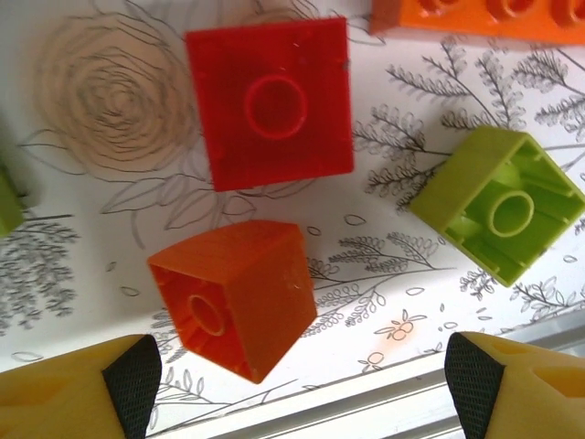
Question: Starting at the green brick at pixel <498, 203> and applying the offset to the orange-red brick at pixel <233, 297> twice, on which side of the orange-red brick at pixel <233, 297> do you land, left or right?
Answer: Left

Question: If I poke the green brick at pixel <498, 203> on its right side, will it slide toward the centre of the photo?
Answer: Yes

